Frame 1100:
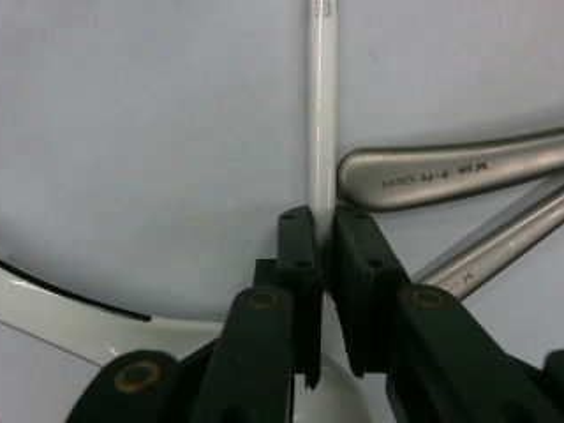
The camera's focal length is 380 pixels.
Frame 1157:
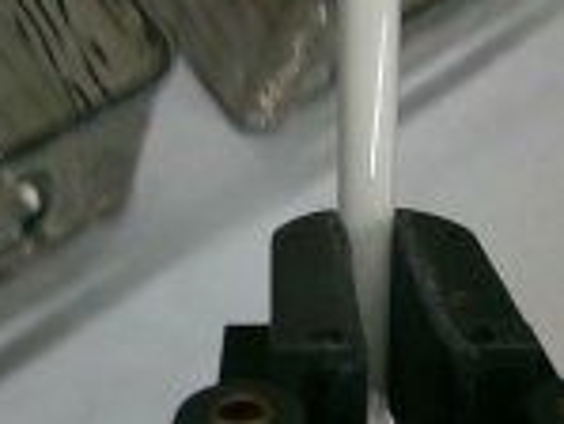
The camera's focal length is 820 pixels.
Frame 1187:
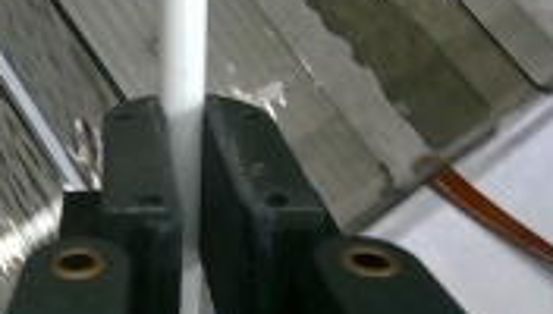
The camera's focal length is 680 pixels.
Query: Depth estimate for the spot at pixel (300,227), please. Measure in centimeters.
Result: 7.6
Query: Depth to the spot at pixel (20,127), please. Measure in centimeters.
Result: 23.0
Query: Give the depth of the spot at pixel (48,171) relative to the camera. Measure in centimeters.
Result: 23.0
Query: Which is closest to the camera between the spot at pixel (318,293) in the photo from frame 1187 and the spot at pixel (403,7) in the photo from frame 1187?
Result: spot at pixel (318,293) in the photo from frame 1187
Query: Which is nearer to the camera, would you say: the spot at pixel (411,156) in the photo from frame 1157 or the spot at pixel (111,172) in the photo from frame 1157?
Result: spot at pixel (111,172) in the photo from frame 1157
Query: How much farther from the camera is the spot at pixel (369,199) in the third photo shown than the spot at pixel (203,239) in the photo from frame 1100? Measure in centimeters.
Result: 26.7
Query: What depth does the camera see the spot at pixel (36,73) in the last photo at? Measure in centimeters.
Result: 29.2
